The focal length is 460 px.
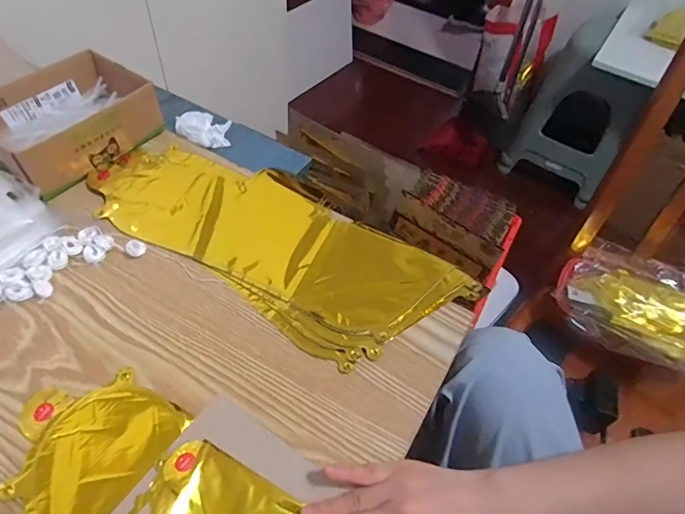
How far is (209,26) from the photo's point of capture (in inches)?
59.86

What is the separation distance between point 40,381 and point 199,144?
1.133 feet

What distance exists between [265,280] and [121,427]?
18.5 cm

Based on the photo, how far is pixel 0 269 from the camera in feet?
1.489

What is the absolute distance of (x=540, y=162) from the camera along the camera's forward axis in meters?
1.852

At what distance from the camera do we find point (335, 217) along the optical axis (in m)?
0.547

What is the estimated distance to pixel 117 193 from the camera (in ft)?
1.737

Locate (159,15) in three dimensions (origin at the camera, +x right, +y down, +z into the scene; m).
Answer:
(-0.600, -0.790, 1.496)

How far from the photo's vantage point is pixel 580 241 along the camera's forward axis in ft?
3.079

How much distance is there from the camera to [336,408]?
404 millimetres

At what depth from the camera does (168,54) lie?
5.286 ft

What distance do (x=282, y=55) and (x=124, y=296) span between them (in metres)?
1.279

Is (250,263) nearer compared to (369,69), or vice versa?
(250,263)

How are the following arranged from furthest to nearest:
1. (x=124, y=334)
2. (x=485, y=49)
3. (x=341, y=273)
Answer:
1. (x=485, y=49)
2. (x=341, y=273)
3. (x=124, y=334)

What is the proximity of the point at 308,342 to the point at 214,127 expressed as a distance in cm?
35.5

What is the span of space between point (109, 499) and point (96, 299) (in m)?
0.190

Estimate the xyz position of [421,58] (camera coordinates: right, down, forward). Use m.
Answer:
(0.388, -0.981, 2.293)

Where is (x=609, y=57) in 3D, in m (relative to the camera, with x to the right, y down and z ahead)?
(1.118, -0.837, 1.956)

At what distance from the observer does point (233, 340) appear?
43.6 cm

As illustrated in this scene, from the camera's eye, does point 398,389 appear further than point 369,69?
No

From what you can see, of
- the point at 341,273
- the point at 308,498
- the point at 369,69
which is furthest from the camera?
the point at 369,69

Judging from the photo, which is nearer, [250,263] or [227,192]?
[250,263]

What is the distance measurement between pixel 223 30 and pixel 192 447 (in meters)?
1.493
